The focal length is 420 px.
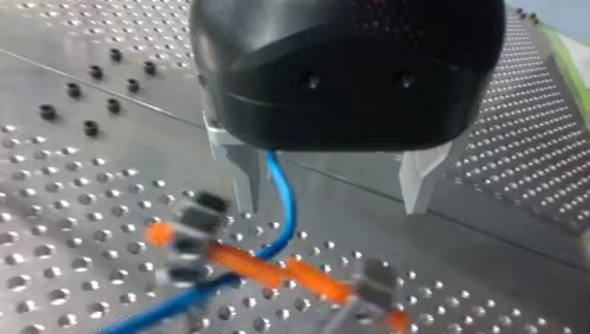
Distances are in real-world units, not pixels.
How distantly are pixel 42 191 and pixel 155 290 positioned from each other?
0.091 m

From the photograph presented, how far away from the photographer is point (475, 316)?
0.281 metres

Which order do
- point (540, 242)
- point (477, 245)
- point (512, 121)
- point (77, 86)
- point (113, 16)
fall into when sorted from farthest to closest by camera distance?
point (512, 121) → point (113, 16) → point (540, 242) → point (477, 245) → point (77, 86)

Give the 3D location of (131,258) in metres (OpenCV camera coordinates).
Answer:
(-0.093, 0.043, 0.234)

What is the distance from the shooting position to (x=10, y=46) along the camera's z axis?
0.324 metres

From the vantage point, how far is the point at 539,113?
0.548 metres

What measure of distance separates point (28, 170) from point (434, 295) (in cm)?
26.7

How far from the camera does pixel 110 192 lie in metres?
0.262

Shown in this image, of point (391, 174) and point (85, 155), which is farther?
point (391, 174)

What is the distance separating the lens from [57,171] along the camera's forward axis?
0.259m

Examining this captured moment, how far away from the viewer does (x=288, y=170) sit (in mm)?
329

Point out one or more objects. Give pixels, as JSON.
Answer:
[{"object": "blue cable", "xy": [290, 209]}]

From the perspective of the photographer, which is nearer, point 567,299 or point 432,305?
point 432,305

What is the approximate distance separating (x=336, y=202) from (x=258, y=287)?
0.329 ft

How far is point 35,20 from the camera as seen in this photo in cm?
35.6

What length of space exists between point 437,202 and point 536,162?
17.4cm

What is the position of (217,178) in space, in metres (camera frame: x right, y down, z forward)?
(-0.058, -0.001, 0.299)

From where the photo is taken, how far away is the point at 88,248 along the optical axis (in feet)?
0.755
